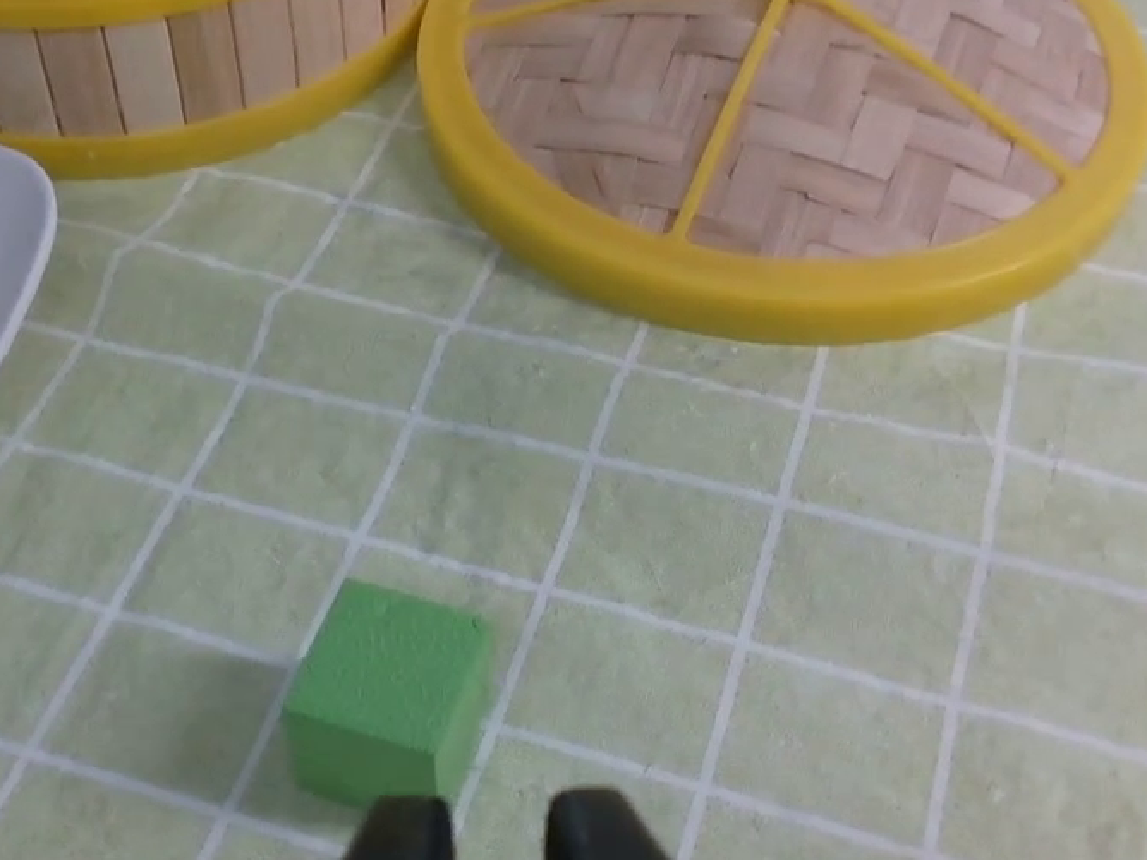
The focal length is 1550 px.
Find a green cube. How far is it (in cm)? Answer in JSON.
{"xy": [385, 708], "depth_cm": 32.0}
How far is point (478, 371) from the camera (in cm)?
42.7
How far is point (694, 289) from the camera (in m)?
0.430
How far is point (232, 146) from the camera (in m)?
0.487
